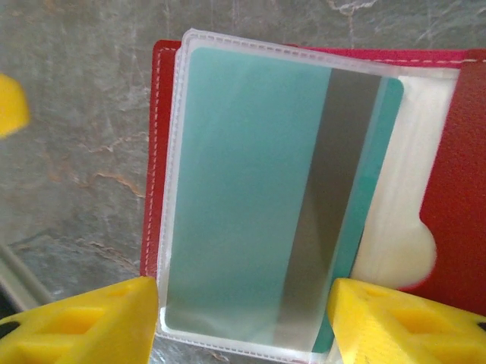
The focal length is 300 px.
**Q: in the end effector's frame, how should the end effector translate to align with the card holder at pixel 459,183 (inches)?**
right by 2.0 / up by 1.6

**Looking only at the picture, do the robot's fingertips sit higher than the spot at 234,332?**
yes

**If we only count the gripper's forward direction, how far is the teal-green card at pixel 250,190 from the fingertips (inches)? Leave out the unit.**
0.6

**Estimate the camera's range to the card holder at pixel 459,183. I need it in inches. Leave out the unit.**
2.8

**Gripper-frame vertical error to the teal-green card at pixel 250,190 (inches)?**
up by 1.1

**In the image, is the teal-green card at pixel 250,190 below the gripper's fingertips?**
no

